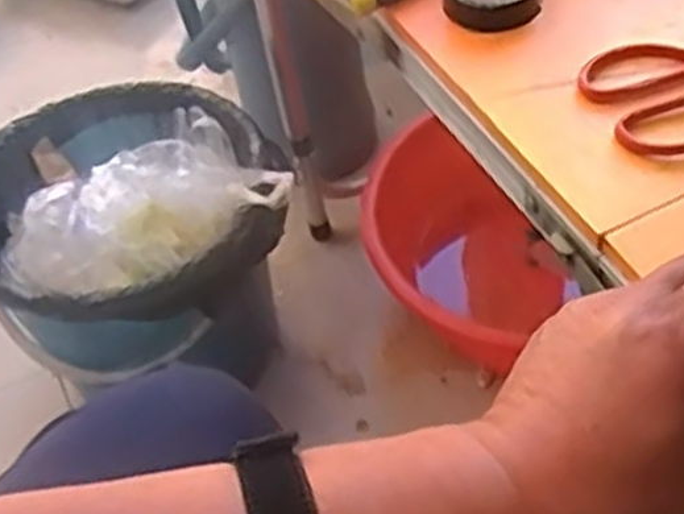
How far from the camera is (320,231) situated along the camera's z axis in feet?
3.837

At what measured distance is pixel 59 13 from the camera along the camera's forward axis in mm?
1523

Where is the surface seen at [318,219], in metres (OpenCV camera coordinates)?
(-0.026, -0.043, 1.162)

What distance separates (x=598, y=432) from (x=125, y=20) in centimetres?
133.1

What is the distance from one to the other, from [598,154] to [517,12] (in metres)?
0.109

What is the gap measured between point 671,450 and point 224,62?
3.136 feet

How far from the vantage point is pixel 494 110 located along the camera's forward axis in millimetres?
494

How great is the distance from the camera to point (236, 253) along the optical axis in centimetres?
88.4

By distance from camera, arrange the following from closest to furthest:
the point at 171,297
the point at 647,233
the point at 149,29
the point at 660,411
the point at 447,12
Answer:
the point at 660,411, the point at 647,233, the point at 447,12, the point at 171,297, the point at 149,29

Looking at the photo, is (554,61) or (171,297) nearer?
(554,61)

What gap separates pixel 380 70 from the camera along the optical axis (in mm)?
1259

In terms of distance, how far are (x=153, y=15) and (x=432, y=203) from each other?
60.5cm

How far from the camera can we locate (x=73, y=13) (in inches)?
59.93

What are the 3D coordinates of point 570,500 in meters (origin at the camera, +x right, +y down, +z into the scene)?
(0.075, 0.080, 0.320)

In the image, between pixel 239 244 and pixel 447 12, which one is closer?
pixel 447 12

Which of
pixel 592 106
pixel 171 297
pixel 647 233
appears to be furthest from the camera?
pixel 171 297

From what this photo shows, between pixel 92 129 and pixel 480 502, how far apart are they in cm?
80.5

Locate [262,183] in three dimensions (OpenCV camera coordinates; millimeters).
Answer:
(-68, -64, 889)

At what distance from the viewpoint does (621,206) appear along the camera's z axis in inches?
17.34

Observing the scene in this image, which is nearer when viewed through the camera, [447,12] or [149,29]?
[447,12]

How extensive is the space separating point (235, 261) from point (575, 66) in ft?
1.459

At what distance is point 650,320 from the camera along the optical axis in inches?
13.00

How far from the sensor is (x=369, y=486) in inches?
12.61
